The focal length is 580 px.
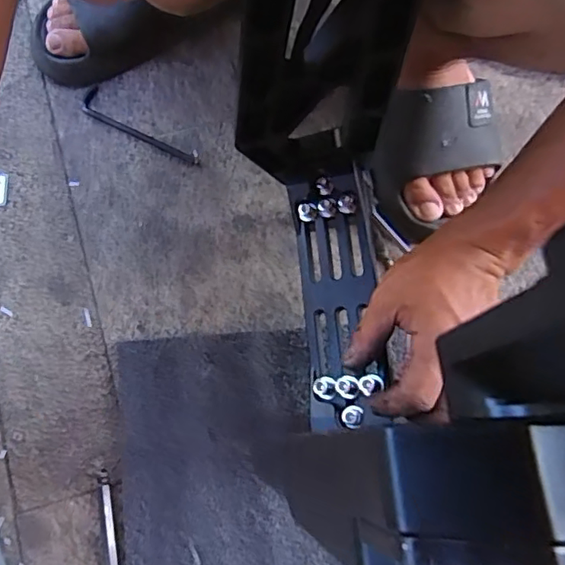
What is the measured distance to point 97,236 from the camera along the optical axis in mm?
523

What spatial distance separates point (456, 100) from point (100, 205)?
1.107ft

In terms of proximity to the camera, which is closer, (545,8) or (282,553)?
(545,8)

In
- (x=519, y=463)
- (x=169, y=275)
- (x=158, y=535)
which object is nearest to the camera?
(x=519, y=463)

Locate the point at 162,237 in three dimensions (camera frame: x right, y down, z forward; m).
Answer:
(-0.116, -0.043, 0.535)

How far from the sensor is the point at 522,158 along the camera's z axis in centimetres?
40.3

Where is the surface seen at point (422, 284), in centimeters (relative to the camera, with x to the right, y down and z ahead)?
(8.6, -0.2, 40.6)

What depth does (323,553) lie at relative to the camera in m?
0.489

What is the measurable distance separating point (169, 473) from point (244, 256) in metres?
0.198

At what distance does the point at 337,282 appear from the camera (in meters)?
0.471

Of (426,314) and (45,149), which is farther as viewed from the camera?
(45,149)

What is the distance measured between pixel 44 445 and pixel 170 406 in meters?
0.112

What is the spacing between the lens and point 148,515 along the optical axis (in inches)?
18.40

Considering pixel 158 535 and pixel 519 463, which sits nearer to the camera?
pixel 519 463

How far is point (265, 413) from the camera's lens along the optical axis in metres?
0.503

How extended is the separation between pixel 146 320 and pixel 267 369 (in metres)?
0.114

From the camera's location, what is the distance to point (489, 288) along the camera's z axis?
1.354 feet

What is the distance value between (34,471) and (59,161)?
0.284m

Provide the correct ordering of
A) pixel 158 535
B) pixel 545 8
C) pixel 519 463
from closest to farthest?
pixel 519 463 → pixel 545 8 → pixel 158 535

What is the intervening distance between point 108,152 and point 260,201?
15.9 centimetres

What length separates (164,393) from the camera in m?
0.486

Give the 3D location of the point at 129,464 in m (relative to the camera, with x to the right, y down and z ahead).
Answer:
(-0.126, 0.144, 0.471)

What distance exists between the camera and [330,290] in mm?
472
